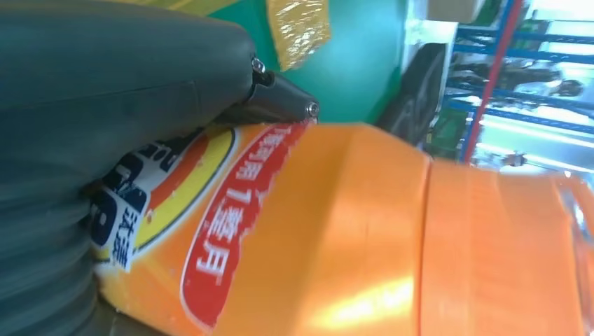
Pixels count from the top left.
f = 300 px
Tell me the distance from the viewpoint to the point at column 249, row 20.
334 mm
